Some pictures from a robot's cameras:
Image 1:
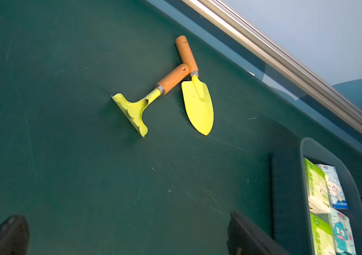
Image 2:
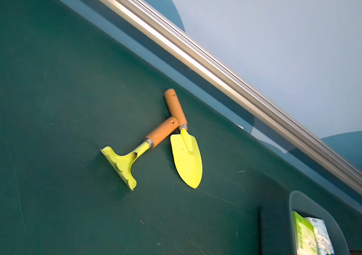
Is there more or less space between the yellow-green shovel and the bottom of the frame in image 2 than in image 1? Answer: less
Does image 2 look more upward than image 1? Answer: yes
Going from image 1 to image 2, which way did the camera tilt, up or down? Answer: up
